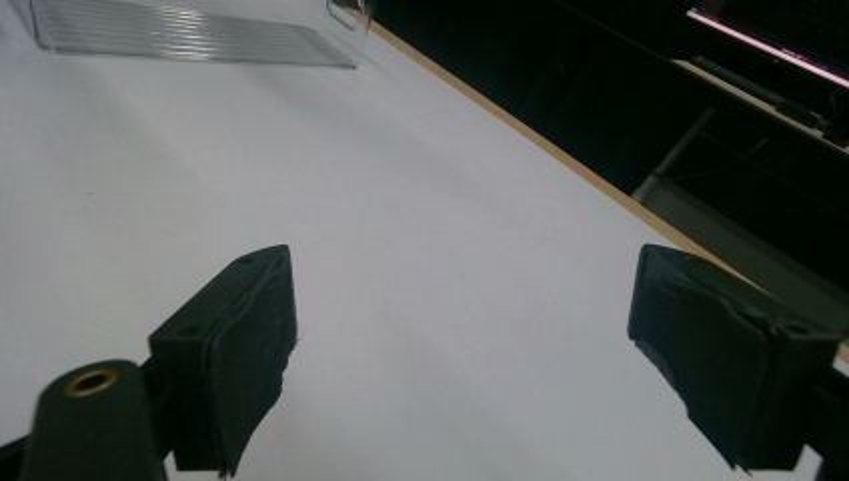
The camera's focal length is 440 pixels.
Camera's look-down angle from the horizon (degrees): 35
